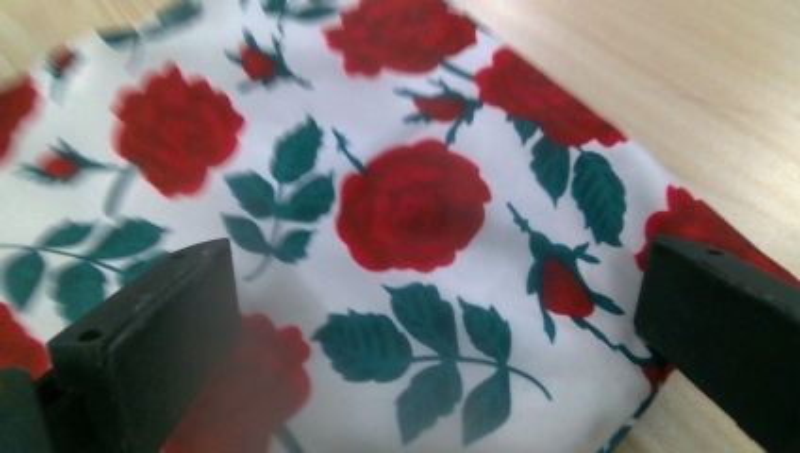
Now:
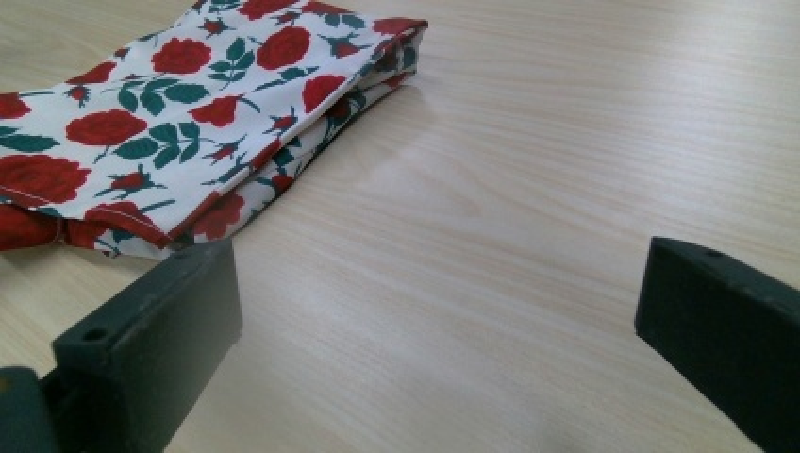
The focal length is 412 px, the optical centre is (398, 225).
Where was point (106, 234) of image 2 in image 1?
out of view
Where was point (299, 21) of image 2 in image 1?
[468, 136]
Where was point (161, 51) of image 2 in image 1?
[140, 90]
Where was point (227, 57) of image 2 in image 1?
[271, 166]
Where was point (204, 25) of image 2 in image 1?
[240, 52]
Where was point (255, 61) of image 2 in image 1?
[334, 214]
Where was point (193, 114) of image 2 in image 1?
hidden
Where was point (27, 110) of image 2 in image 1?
out of view
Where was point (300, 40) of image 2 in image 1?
[461, 202]
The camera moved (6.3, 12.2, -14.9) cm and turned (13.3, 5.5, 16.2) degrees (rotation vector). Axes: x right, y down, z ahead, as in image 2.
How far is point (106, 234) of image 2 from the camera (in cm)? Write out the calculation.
Match in image 1: out of view, so can't triangulate
Depth: about 16.9 cm
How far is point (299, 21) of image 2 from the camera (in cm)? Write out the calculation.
Match in image 1: (468, 136)
Lens distortion: small
Without the rotation = (468, 136) rotated by (-13.3, -5.5, -16.2) degrees = (414, 222)
Parallax in y = 222 - 21 = 201 px
Pixels from centre = 222 - 225 = -3 px
Depth = (focal length * move down - pixels from centre * move ahead) / parallax = (412 * 12.2 - (-3) * (-14.9)) / 201 = (5026.4 - 44.7) / 201 = 4981.7 / 201 = 24.8 cm
